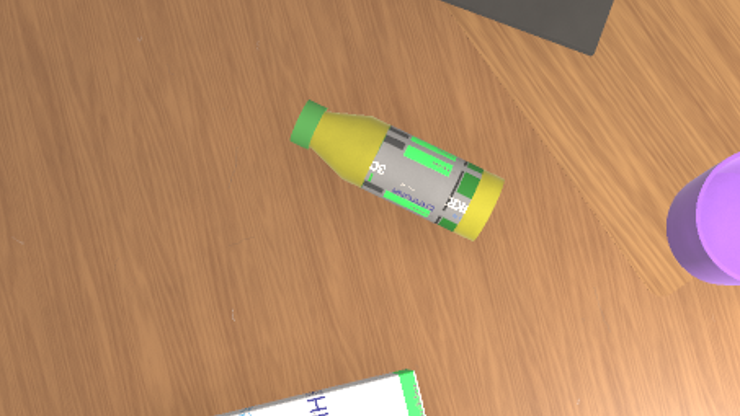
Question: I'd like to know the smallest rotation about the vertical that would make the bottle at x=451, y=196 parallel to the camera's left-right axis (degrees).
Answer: 25

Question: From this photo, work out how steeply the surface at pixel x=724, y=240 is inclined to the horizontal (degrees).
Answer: 0

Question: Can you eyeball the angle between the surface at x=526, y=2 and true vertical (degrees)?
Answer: 90

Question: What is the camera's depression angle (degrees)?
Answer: 81

